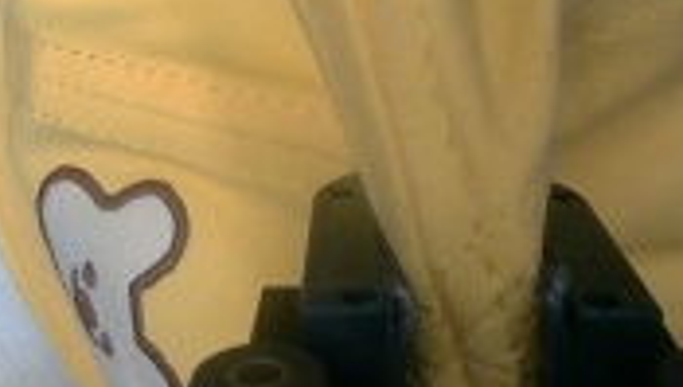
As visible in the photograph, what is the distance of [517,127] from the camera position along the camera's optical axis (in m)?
0.089

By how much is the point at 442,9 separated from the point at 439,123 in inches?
0.42

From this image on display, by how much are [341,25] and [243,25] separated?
44 mm

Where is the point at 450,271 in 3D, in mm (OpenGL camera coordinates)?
(11, -8, -84)

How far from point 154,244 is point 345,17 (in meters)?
0.064

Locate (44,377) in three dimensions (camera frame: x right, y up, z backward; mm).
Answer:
(-105, -65, -300)

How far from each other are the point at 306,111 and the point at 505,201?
0.045 metres

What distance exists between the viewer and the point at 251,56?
0.406ft

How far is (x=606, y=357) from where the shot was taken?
78mm

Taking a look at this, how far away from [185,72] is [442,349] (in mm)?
64

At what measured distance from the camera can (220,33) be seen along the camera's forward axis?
0.125m

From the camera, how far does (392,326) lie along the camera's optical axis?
0.079m

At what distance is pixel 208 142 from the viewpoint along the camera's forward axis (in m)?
0.128

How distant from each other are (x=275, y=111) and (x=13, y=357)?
21.5cm

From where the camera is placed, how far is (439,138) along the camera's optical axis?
82 millimetres

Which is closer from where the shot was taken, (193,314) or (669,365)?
(669,365)

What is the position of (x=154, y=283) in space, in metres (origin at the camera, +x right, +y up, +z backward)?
(-0.029, -0.014, -0.133)

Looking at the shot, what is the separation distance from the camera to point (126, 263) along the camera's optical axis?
13.6cm

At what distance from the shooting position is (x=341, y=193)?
0.110m
